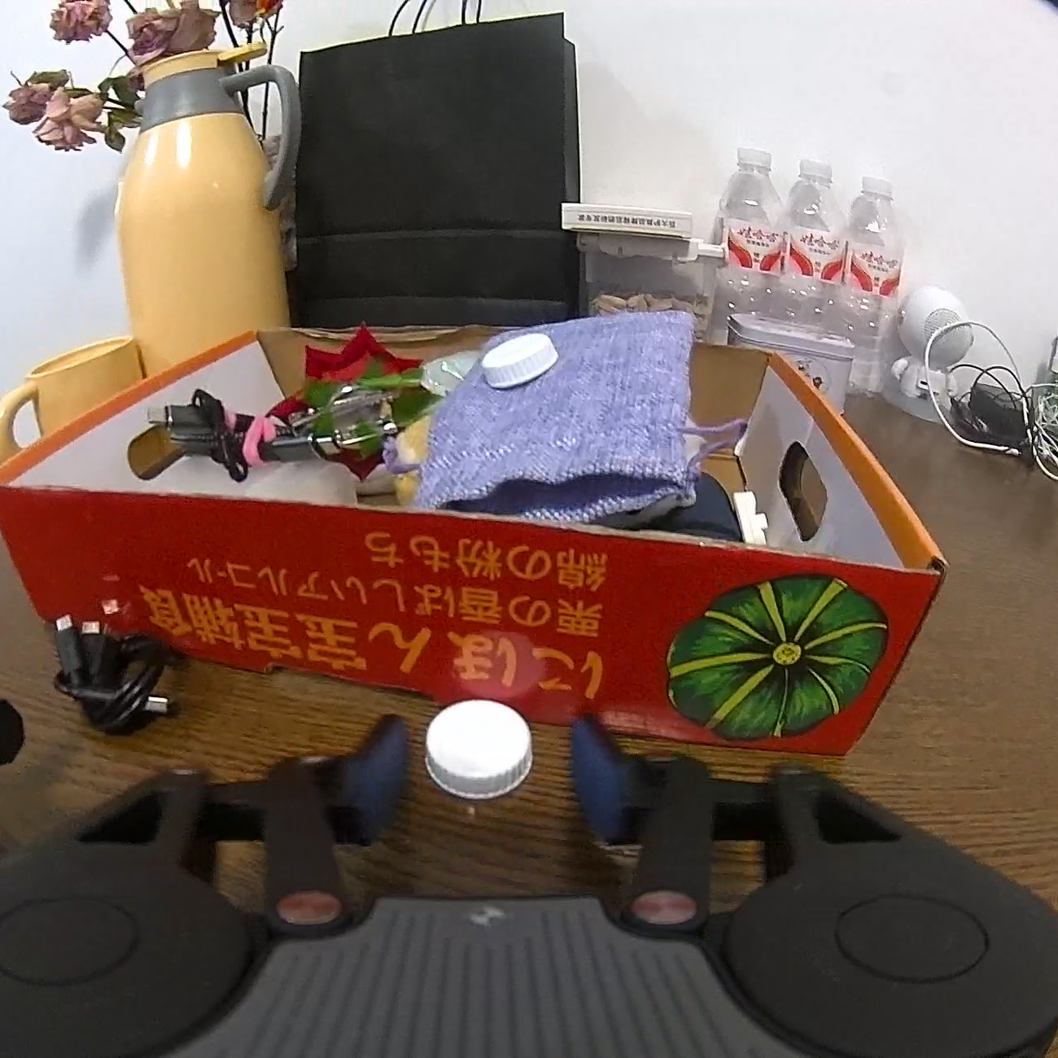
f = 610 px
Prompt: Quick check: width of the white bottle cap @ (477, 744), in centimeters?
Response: I'd say 2.8cm.

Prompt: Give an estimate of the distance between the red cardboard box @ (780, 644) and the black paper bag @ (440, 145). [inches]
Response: I'd say 19.1in.

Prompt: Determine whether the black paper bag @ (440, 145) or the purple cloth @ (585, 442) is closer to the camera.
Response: Pretty sure it's the purple cloth.

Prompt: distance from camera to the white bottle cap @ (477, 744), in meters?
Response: Depth: 0.159m.

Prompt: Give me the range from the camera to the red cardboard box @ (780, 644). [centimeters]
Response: About 14.0cm.

